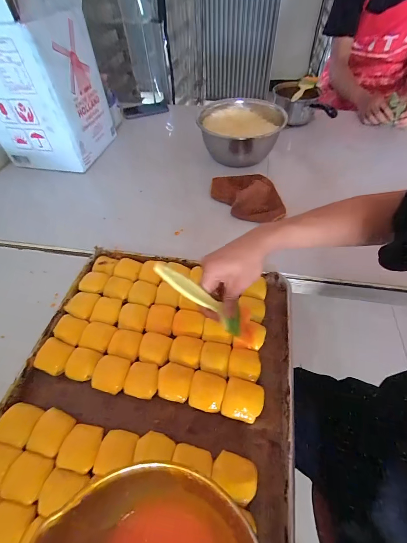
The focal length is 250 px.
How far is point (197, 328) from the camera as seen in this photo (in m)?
0.43

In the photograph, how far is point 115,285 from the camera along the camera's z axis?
0.48 m

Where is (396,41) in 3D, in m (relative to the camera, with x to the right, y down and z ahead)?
(0.767, -0.914, 1.014)

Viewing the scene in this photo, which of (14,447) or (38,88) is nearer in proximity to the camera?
(14,447)

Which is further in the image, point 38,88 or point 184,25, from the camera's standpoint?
point 184,25

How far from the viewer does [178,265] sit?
50.8cm

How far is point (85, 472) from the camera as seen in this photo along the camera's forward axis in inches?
12.62

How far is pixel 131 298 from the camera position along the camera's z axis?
1.542ft

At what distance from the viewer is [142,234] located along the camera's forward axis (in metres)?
0.97

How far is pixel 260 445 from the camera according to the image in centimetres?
34.2

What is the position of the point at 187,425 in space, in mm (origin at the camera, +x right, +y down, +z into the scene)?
(-23, 217, 360)

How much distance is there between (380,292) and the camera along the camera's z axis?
0.50 m

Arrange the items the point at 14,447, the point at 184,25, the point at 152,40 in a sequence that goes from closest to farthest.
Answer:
the point at 14,447, the point at 152,40, the point at 184,25

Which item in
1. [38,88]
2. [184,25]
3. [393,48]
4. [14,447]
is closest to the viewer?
[14,447]

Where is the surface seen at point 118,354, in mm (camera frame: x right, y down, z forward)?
(-135, 132, 406)

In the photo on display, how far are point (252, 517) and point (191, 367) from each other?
18.2 cm

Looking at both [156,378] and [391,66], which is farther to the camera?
[391,66]

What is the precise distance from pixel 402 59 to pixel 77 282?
1494mm

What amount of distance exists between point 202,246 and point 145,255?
475 mm

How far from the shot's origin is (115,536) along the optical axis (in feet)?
0.81

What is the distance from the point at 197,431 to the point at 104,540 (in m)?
0.15

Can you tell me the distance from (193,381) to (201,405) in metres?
0.03

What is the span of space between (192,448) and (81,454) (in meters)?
0.15
